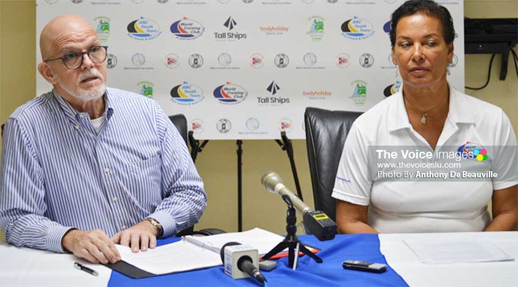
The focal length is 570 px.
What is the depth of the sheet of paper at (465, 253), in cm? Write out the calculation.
Edges: (403, 241), (513, 259)
Physical size ≈ 31.5 cm
Size in pixels = sqrt((513 - 403)^2 + (259 - 241)^2) = 111 px
Distance = focal length * physical size / size in pixels = 570 * 31.5 / 111 = 161.8 cm
